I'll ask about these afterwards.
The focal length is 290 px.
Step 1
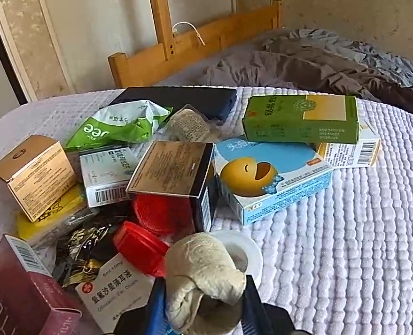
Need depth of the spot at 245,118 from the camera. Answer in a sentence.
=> Its depth is about 24.2 centimetres.
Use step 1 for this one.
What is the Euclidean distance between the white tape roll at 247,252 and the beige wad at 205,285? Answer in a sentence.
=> I'd say 8.4 centimetres.
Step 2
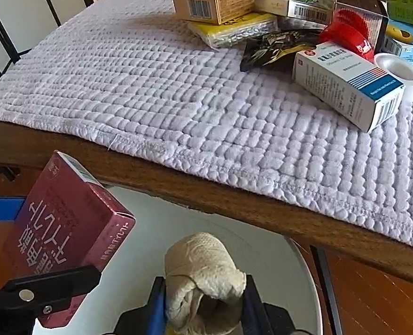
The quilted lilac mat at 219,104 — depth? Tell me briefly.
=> Looks like 20.1 centimetres.
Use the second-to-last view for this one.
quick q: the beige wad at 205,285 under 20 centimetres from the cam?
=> yes
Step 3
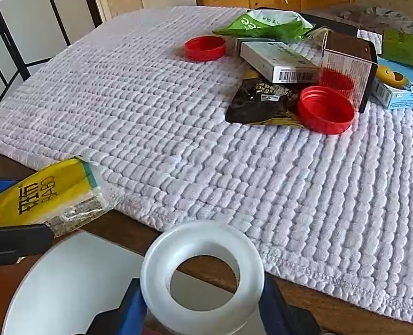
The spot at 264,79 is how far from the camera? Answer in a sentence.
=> It's 26.1 centimetres away.
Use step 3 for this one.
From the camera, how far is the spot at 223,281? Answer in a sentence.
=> I'd say 15.2 centimetres.
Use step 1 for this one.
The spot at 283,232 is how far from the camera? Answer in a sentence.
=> Its depth is about 20.5 centimetres.
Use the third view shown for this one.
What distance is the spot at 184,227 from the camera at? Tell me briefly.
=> Close to 12.3 centimetres.
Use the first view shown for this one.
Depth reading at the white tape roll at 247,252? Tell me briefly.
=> Looks like 17.7 centimetres.
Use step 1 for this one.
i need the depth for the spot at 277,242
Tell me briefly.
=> Roughly 19.9 centimetres.
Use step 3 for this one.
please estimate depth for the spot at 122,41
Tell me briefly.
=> 39.9 centimetres from the camera.
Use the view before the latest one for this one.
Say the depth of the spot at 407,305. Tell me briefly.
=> Maybe 77.5 centimetres.
